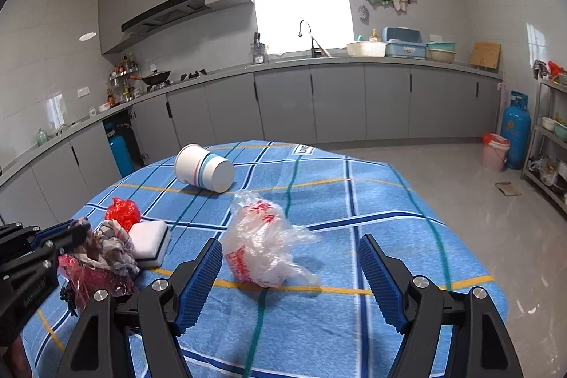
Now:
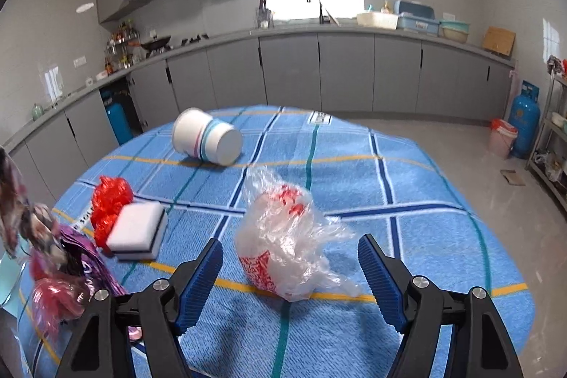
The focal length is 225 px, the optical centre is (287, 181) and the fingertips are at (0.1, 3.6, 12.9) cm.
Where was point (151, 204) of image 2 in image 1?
[157, 222]
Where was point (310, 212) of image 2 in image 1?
[278, 220]
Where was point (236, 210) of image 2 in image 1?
[228, 227]
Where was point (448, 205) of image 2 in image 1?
[407, 213]
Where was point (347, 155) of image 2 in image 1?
[321, 180]
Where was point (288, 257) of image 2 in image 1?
[257, 249]
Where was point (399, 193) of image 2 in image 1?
[361, 206]
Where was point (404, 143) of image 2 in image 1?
[377, 165]
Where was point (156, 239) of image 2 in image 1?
[161, 250]
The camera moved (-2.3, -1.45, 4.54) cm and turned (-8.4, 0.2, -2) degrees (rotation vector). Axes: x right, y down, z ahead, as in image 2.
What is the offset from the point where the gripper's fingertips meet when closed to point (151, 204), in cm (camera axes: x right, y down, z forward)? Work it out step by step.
Same point in image 1: (157, 222)
Lens distortion: too large to triangulate
Estimated depth ≈ 19.9 cm
Right of the camera ≈ -13.9 cm
Down from the camera ≈ 2.4 cm
From the fingertips = (right, down, depth) − fingertips = (-13.9, 2.4, 19.9) − (0.1, 3.6, 12.9) = (-14.0, -1.2, 7.0) cm
Between the fingers? no
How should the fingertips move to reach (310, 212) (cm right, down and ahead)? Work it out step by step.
Same point in image 1: (278, 220)
Lens distortion: small
Without the rotation = (278, 220) rotated by (8.4, -0.2, 2) degrees = (277, 186)
Disparity in x = 277 − 310 = -33 px
Pixels from centre = 277 − 287 = -10 px
Depth = (focal length × move right − pixels from centre × move ahead) / disparity = (225 × (-2.3) − (-10) × 4.54) / (-33) = (-517.5 − (-45.4)) / (-33) = -472.1 / (-33) = 14.3 cm
Right of the camera = (x − centre x) × depth / focal length = (310 − 287) × 14.3 / 225 = 1.5 cm
Down from the camera = (y − centre y) × depth / focal length = (212 − 181) × 14.3 / 225 = 2.0 cm
From the fingertips = (right, down, depth) − fingertips = (1.5, 2.0, 14.3) − (0.1, 3.6, 12.9) = (1.4, -1.6, 1.4) cm
Between the fingers? no
